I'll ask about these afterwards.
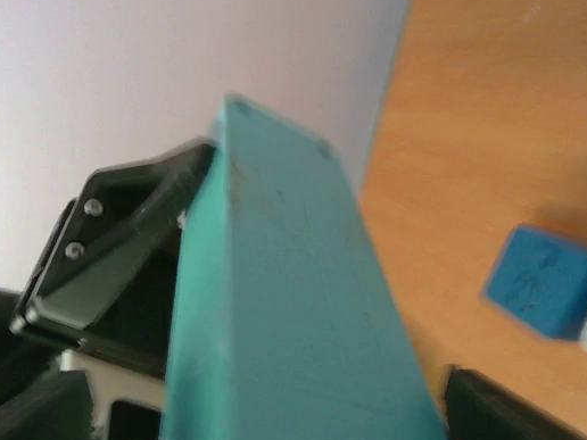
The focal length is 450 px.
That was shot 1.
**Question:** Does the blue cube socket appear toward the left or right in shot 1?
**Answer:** right

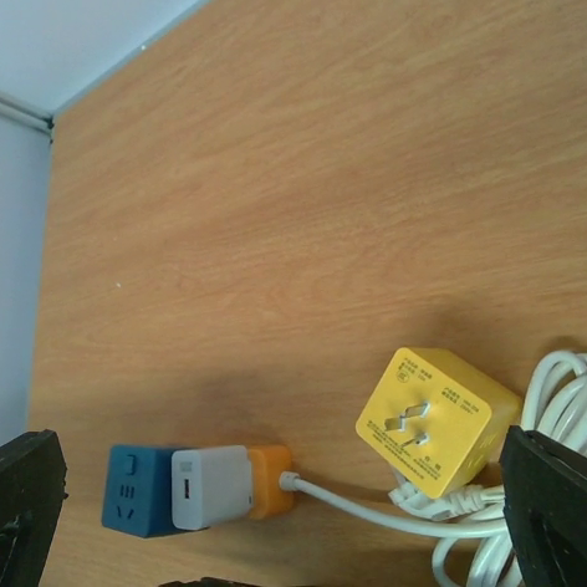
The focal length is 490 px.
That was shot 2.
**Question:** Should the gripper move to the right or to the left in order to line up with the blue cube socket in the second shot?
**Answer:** left

